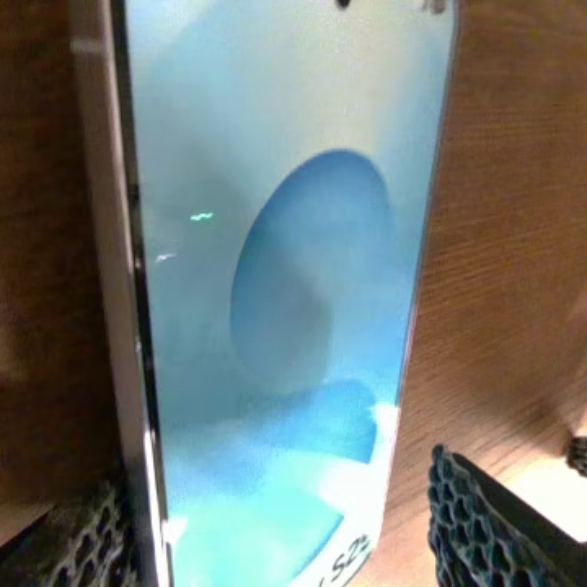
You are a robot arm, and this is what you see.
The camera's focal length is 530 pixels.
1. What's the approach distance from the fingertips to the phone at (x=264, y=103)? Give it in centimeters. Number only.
1.0
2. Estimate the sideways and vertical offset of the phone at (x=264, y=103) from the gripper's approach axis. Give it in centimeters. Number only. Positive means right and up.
-0.3, 6.3
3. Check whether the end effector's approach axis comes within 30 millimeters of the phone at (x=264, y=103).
no
